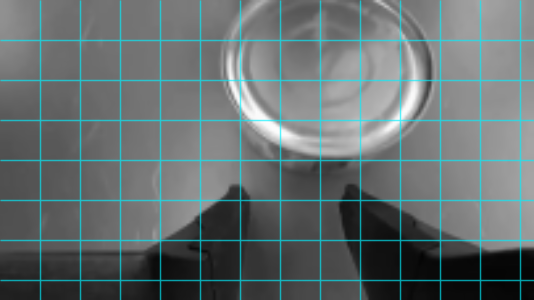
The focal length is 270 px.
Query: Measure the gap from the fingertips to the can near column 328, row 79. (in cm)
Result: 4.8
